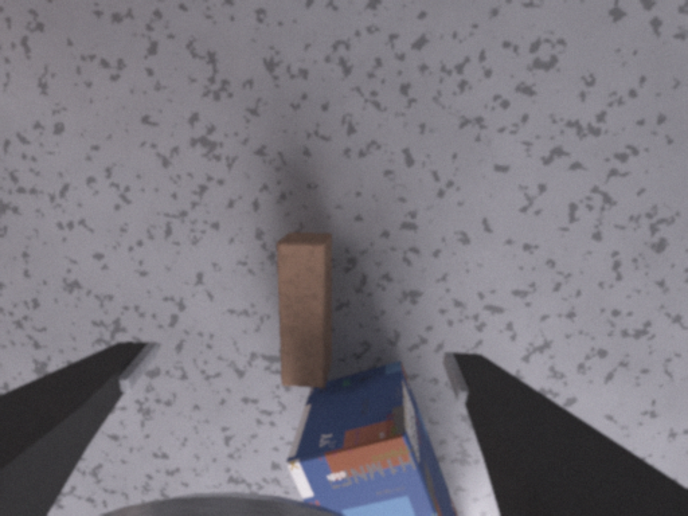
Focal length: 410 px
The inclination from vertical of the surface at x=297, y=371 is 90 degrees.
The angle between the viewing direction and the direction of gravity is 15 degrees.
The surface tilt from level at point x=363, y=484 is 0 degrees.
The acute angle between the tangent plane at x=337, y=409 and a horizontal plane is 90 degrees.
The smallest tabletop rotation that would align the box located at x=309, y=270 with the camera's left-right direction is 90 degrees.
